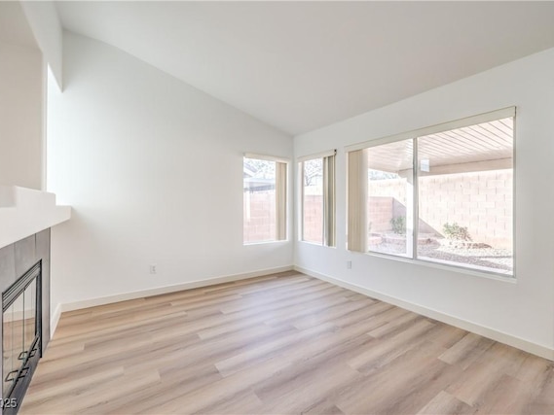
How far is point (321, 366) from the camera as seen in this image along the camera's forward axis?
203cm

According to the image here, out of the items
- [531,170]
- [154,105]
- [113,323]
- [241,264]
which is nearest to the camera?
[531,170]

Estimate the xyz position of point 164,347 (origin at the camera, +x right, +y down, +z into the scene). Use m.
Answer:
(-1.02, 1.27, 2.30)

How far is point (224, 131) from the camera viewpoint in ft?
13.7

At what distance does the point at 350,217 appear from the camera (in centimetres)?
388

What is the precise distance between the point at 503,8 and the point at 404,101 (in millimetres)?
1300

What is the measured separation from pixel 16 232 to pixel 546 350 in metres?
3.66

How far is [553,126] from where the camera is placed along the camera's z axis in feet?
7.06

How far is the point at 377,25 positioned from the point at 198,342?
326 cm

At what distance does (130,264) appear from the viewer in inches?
136

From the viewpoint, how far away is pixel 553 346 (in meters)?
2.14

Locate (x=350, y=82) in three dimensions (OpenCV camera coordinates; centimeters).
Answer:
(86, -149, 304)

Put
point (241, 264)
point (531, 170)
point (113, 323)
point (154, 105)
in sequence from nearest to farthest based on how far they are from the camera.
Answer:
point (531, 170), point (113, 323), point (154, 105), point (241, 264)

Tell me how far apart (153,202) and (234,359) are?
2423mm

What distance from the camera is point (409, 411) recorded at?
1606 mm

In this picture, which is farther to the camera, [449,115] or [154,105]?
[154,105]

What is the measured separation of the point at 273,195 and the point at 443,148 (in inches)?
109

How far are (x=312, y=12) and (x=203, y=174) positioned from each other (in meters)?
2.58

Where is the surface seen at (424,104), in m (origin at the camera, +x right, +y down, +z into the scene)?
(1.70, -1.19, 2.97)

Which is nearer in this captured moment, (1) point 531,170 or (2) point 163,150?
(1) point 531,170

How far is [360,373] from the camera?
1952 millimetres

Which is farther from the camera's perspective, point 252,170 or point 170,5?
point 252,170

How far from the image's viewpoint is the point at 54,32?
263 centimetres
